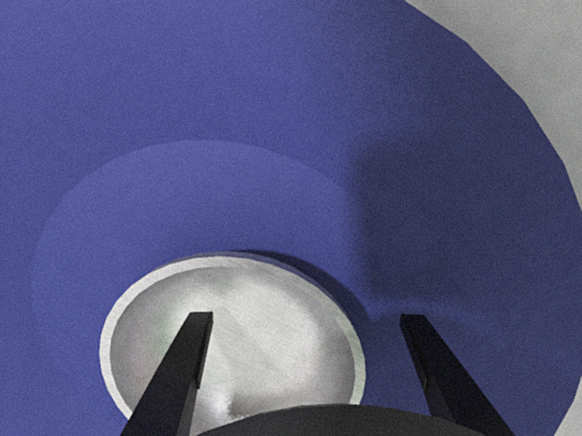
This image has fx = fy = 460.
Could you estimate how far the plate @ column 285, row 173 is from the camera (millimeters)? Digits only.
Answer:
137
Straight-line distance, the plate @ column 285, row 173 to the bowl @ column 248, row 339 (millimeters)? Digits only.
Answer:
59
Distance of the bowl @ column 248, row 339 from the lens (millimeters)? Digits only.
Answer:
157
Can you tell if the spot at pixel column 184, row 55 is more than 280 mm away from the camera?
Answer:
no
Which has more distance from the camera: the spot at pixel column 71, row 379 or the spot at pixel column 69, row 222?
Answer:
spot at pixel column 71, row 379
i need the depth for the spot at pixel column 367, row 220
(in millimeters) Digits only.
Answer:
142
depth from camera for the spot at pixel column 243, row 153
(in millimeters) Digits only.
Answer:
135
